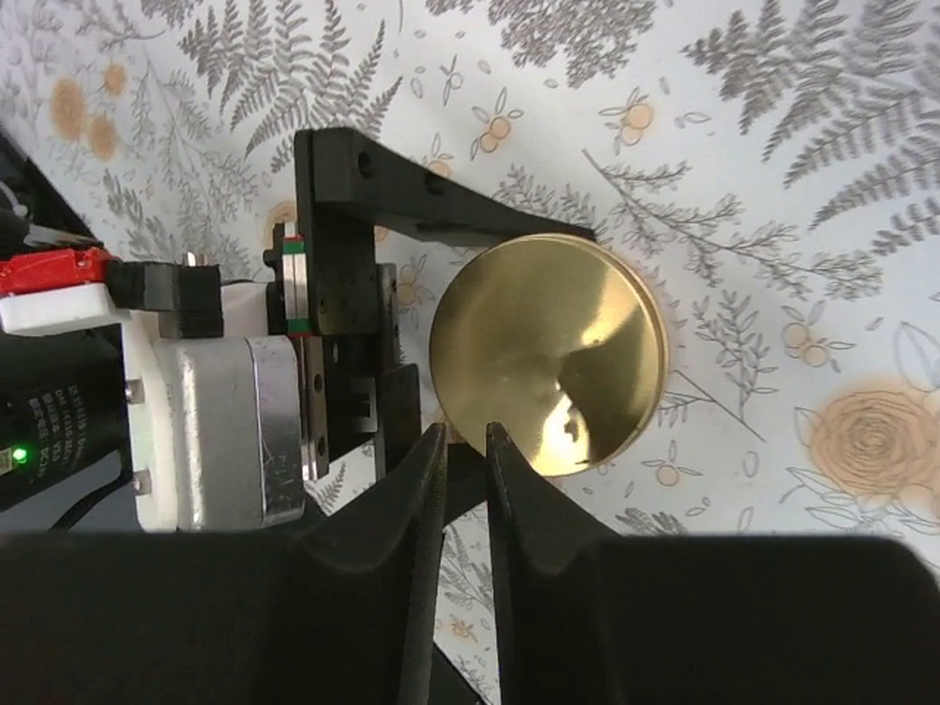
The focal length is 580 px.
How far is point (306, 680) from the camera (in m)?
0.04
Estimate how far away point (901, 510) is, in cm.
21.2
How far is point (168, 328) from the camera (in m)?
0.12
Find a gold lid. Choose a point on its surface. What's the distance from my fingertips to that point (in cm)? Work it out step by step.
Where the fingertips would meet: at (465, 433), depth ≈ 14.9 cm
Gold lid: at (550, 348), depth ≈ 19.3 cm
Ahead = object depth - fingertip depth = 19.3 - 14.9 = 4.4 cm
Right of the fingertips ≈ 2.8 cm
Down from the fingertips ≈ -2.2 cm
Total distance = √(ahead² + right² + down²) = √(4.4² + 2.8² + (-2.2)²) = 5.7 cm
